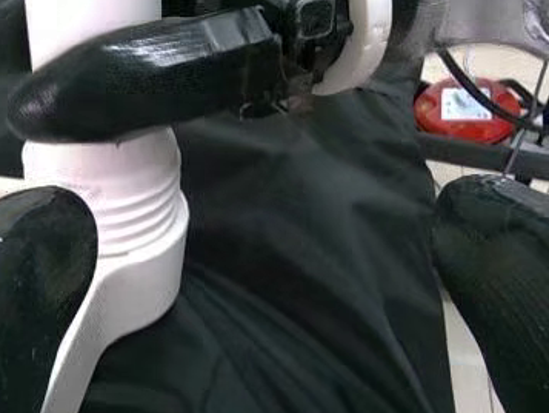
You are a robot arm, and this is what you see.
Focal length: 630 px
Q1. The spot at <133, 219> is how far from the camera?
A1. Around 0.188 metres.

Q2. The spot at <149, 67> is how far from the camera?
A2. Around 0.132 metres.

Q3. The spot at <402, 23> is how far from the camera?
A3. Around 0.196 metres.

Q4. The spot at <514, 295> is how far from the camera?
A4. Around 0.081 metres.

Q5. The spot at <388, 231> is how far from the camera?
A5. Around 0.256 metres.

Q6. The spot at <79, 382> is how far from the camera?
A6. Around 0.175 metres.

